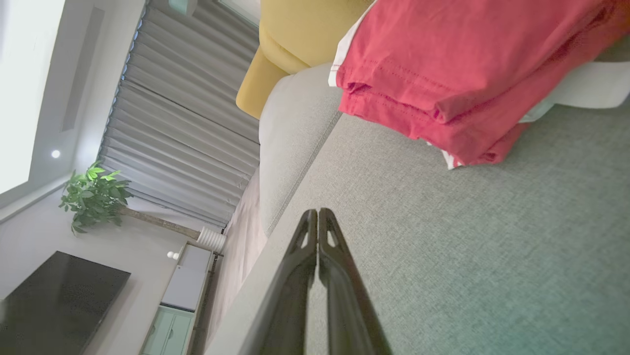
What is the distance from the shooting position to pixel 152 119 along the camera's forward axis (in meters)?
3.26

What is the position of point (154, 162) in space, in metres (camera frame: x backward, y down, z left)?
(-3.495, -0.498, 2.347)

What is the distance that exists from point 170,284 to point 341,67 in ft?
9.15

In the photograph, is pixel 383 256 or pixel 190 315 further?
pixel 190 315

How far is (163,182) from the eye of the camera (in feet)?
11.88

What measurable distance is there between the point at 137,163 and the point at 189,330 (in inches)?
101.66

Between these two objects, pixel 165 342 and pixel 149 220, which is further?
pixel 149 220

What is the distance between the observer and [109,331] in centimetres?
201.5

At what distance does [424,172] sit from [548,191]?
0.08 metres

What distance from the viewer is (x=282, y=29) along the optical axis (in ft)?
3.32

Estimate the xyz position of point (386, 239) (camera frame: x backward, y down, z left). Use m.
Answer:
(-0.186, 0.033, -0.055)

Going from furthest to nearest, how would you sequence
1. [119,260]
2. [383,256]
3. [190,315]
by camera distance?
[119,260], [190,315], [383,256]

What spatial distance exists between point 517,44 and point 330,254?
0.435 ft

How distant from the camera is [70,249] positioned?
242.2 centimetres

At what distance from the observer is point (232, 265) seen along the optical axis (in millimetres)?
2425

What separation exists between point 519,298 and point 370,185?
141 millimetres

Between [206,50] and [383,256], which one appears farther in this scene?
[206,50]

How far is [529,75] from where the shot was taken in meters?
0.11

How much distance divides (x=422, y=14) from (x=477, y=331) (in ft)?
0.61

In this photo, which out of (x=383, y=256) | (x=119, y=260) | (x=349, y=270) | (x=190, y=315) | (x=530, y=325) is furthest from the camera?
(x=119, y=260)

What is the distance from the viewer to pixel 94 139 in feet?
10.38

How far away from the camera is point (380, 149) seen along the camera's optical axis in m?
0.24

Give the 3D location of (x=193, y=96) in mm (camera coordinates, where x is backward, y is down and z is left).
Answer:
(-3249, -1355, 1646)
